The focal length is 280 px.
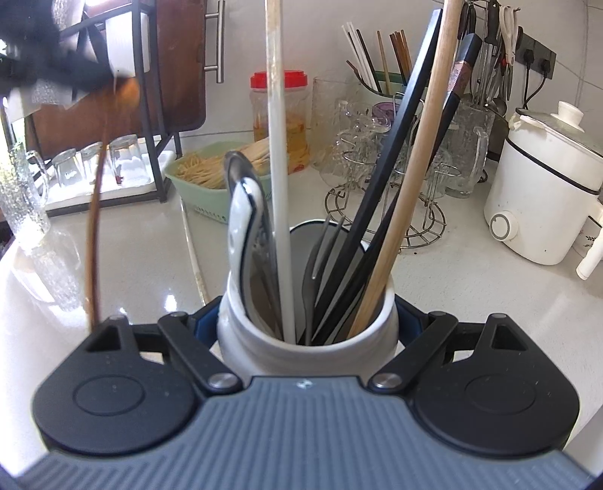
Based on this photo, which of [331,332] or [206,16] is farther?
[206,16]

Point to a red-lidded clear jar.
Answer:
(297,135)

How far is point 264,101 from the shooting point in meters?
0.407

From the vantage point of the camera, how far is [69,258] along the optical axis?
280 millimetres

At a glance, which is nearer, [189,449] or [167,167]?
[189,449]

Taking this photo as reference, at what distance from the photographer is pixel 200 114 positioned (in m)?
0.406

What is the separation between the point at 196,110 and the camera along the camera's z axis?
0.400 m

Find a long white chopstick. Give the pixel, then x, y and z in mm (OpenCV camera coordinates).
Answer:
(194, 256), at (-125, 28, 298)

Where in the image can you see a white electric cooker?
[543, 204]

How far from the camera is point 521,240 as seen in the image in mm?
302

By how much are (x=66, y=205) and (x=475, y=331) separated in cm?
55.5

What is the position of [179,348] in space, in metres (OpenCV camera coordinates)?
(-0.035, 0.032, 0.067)

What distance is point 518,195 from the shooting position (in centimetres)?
28.8

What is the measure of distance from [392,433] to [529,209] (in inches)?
14.59

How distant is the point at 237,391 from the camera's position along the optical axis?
2.16 inches

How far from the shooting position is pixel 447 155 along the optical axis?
1.129ft

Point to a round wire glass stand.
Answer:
(415,222)

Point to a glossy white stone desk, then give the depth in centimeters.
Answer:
(471, 287), 27.6 centimeters

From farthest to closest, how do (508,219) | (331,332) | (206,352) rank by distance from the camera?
1. (508,219)
2. (331,332)
3. (206,352)

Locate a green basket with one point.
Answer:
(204, 196)

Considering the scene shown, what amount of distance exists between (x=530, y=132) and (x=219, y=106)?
1.676ft

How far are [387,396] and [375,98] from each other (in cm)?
44.0

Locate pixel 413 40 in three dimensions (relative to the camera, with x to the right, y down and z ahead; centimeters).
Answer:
(22.0, -38.6, 43.6)
